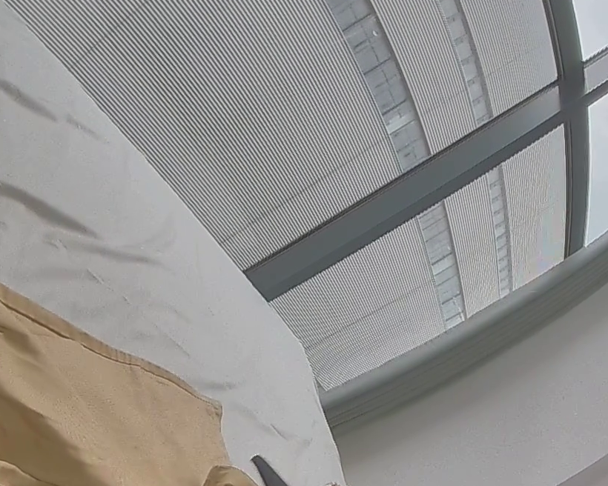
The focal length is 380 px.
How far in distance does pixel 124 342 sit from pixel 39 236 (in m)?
0.17

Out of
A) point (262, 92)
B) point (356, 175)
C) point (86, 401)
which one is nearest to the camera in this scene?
point (86, 401)

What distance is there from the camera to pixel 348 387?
6.440ft

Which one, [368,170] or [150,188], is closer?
[150,188]

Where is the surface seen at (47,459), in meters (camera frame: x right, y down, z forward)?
(-0.162, 0.145, 0.189)

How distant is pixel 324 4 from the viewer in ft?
3.88

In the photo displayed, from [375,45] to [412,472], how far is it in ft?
6.25

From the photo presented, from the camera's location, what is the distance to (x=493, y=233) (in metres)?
1.89

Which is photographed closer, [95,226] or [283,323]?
[95,226]

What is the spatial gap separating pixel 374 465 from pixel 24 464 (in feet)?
6.95

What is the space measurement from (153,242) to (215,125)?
66.0 centimetres

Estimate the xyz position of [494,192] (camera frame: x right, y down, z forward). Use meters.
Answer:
(0.854, -0.234, 1.764)

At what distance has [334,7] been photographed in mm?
1201

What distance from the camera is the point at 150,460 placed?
338 mm

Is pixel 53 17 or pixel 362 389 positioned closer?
pixel 53 17

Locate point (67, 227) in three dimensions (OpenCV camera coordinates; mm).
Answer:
(-301, -29, 437)

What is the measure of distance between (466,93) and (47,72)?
1.45 m

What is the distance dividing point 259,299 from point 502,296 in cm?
141.6

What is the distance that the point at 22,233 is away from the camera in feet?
1.13

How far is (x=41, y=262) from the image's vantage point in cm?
35.0

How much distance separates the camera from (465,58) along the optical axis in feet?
4.74

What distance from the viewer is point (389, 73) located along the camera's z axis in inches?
54.18

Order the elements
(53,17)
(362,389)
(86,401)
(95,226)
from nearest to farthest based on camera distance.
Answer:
(86,401), (95,226), (53,17), (362,389)
